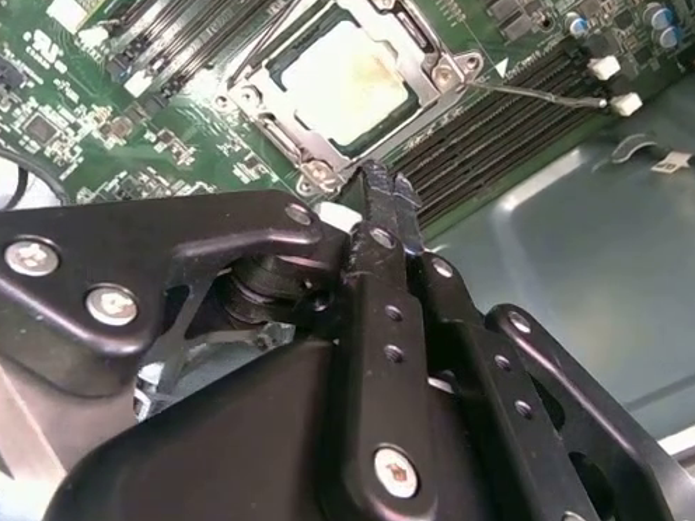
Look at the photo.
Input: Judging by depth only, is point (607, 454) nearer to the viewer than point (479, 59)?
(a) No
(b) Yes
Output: b
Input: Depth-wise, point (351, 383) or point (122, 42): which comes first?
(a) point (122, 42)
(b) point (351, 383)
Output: b
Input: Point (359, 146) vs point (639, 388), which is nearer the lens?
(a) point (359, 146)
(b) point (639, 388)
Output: b
